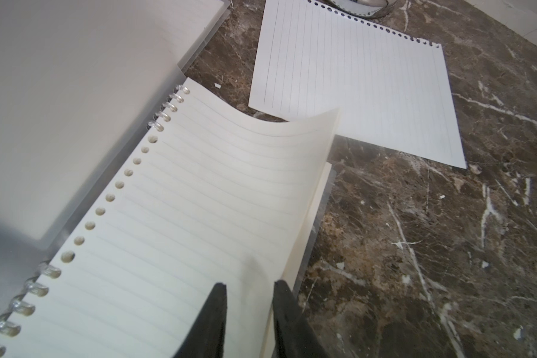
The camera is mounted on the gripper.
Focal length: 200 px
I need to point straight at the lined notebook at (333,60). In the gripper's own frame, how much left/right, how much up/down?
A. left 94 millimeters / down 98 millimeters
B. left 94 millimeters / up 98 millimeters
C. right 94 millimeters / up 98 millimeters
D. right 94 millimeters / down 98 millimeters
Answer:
C. right 94 millimeters / up 98 millimeters
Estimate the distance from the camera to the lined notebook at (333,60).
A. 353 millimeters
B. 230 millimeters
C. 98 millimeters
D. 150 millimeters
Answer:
B. 230 millimeters
